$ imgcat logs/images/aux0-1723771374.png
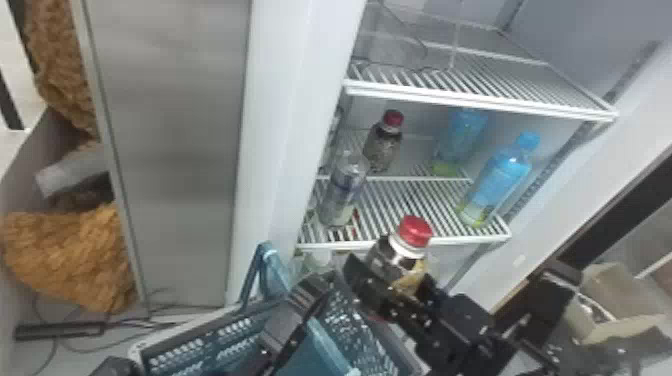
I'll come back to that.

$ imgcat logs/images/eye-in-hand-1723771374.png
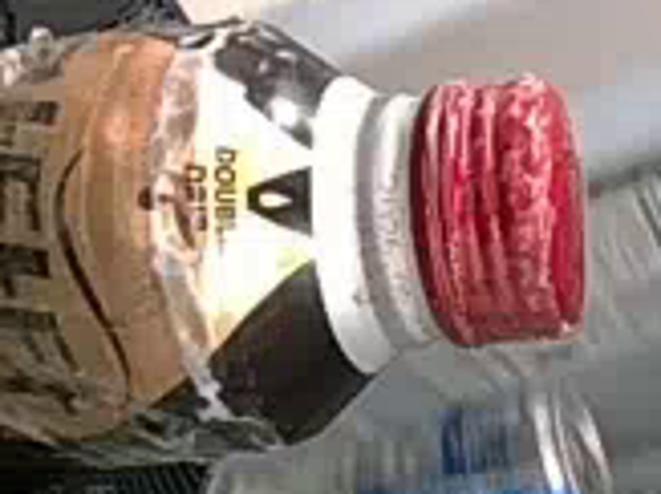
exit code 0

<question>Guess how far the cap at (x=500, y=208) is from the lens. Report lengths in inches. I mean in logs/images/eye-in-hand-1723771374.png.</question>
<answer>The distance from the camera to the cap at (x=500, y=208) is 4.2 inches.</answer>
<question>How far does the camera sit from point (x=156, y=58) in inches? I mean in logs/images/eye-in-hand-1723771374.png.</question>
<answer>Relative to the camera, point (x=156, y=58) sits at a depth of 4.9 inches.</answer>
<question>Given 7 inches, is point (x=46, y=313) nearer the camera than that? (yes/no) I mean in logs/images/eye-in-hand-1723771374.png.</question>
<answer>yes</answer>
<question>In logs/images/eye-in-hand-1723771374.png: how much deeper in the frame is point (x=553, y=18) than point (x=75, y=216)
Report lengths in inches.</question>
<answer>Relative to the camera, point (x=553, y=18) is deeper than point (x=75, y=216) by 4.9 inches.</answer>
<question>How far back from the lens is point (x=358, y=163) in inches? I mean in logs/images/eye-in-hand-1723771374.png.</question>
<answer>In camera coordinates, point (x=358, y=163) has a depth of 4.7 inches.</answer>
